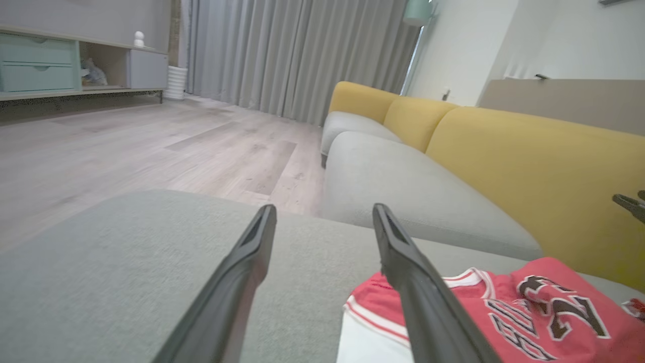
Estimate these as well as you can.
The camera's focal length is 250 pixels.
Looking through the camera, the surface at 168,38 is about 8.6 ft away.
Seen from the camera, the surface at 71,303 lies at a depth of 0.6 ft.
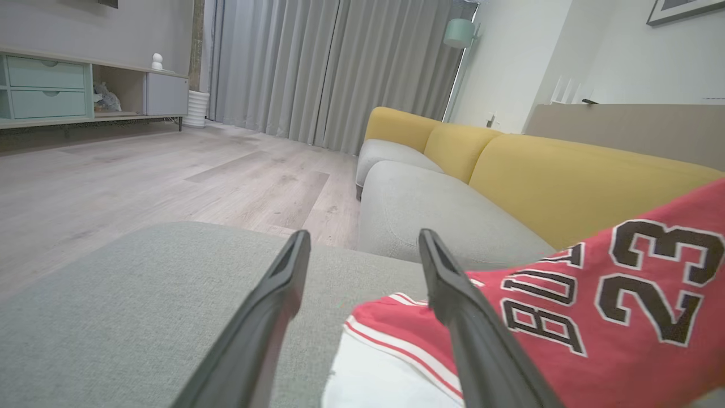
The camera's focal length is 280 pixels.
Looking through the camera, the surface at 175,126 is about 8.9 ft away.
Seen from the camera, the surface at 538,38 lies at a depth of 5.9 ft.
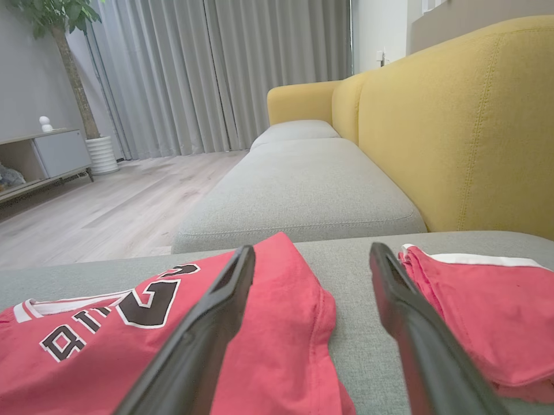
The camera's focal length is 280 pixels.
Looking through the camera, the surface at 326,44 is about 10.7 ft away.
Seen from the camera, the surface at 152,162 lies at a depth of 11.6 ft.
